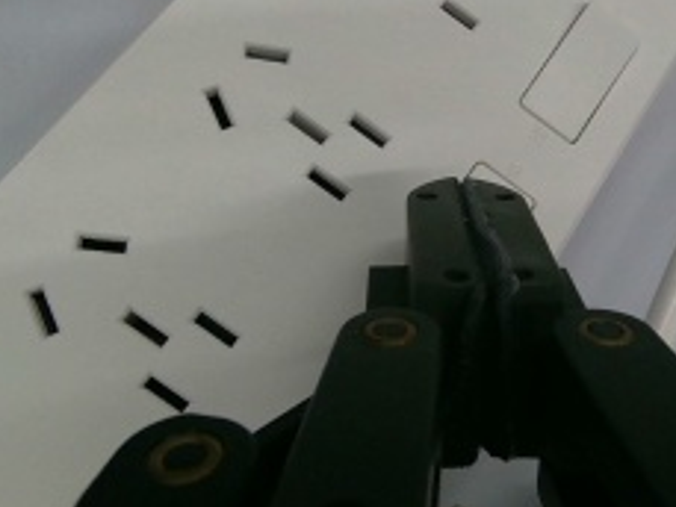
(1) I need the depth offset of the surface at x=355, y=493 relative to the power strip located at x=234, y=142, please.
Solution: -2.4in
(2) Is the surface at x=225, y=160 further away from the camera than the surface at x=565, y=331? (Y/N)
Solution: Y
